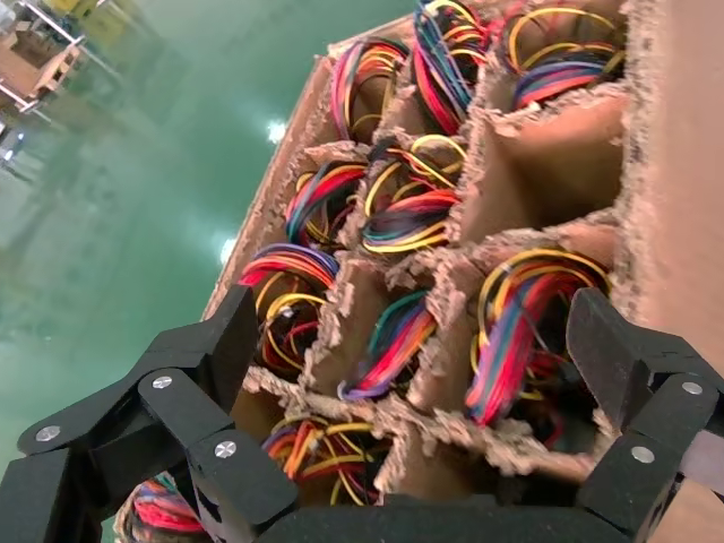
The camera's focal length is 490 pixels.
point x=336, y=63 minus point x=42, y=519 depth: 32.0 cm
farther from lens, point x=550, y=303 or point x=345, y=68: point x=345, y=68
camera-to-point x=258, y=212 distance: 38.6 cm
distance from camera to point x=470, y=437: 23.0 cm
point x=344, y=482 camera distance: 25.9 cm
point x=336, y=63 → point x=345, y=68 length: 1.0 cm
